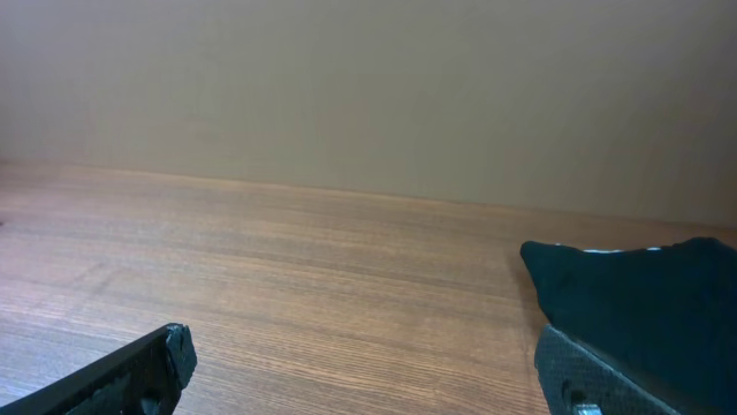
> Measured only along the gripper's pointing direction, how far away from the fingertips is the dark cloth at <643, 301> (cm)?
23.4 centimetres.
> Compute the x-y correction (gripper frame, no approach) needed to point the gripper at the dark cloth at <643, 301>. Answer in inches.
Right by 11.1 inches, down by 6.8 inches.
